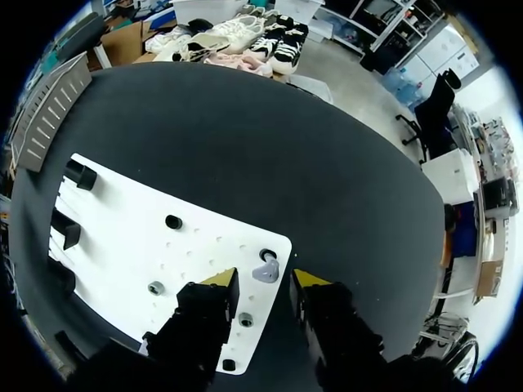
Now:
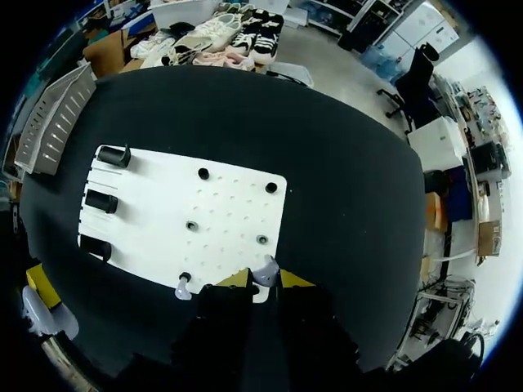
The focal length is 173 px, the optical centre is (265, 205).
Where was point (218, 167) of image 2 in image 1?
[196, 215]
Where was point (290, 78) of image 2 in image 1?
[309, 93]
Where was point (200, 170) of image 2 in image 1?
[169, 217]
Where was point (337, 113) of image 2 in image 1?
[368, 146]
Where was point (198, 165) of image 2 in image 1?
[169, 207]
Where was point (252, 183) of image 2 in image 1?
[242, 244]
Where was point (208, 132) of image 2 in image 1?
[192, 156]
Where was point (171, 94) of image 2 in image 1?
[158, 95]
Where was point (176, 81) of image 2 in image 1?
[168, 79]
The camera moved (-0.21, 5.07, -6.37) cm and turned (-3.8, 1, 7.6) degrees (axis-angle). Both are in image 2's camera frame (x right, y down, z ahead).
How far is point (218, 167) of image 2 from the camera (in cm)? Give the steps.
Same point in image 1: (196, 215)
Lens distortion: small
Corrected for the turn = (196, 215) rotated by (3.8, -1, -7.6) degrees = (194, 213)
Disparity in y = 213 - 167 = 46 px
Pixels from centre = 213 - 205 = 8 px
Depth = (focal length * move down - pixels from centre * move ahead) / disparity = (173 * 5.07 - 8 * (-6.37)) / 46 = (877.11 - (-50.96)) / 46 = 928.07 / 46 = 20.2 cm
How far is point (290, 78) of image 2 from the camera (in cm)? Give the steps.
Same point in image 1: (309, 93)
Lens distortion: too large to triangulate
Estimated depth ~ 99.1 cm
